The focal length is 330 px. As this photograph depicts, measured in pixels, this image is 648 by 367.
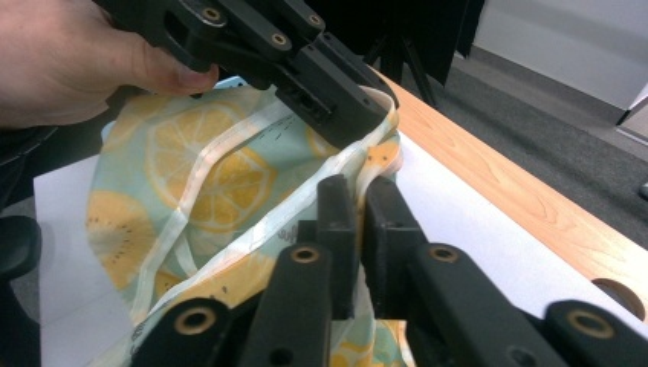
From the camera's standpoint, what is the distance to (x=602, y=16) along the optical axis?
49.35 inches

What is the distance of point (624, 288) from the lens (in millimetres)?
347

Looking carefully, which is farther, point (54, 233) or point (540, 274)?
point (54, 233)

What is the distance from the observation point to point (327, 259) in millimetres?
66

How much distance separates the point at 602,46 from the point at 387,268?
1.720m

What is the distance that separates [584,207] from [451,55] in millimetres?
753

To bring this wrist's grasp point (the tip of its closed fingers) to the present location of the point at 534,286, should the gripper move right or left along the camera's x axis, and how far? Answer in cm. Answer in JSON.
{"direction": "right", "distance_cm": 20.2}

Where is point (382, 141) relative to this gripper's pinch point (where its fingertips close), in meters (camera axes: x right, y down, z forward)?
(0.011, -0.021, 0.001)

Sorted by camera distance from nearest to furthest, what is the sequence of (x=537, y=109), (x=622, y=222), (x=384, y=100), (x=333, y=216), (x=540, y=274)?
(x=333, y=216), (x=384, y=100), (x=540, y=274), (x=622, y=222), (x=537, y=109)

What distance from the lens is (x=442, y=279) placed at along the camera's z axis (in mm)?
60

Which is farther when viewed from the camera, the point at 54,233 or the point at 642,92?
the point at 642,92

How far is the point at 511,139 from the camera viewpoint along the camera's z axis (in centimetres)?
138.8

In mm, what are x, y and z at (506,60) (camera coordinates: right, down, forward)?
(917, -614, 1649)

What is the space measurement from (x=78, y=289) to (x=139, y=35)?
1.214ft

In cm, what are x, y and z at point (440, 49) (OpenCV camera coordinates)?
(49.5, -56.1, 139.0)

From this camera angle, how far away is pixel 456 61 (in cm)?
180.1

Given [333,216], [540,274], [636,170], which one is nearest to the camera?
[333,216]

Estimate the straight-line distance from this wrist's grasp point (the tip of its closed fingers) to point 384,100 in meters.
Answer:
0.044

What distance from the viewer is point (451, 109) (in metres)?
1.544

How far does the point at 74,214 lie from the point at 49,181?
95 millimetres

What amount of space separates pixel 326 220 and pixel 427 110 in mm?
539

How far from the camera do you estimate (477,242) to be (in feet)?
1.197

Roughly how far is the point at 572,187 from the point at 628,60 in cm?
53.6

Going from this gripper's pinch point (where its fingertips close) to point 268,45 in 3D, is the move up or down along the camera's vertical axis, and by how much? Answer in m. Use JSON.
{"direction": "up", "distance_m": 0.052}

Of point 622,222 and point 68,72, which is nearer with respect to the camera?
point 68,72

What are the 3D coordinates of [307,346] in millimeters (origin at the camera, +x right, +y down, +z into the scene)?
(-2, 23, 46)

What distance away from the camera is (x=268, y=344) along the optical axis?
0.046 m
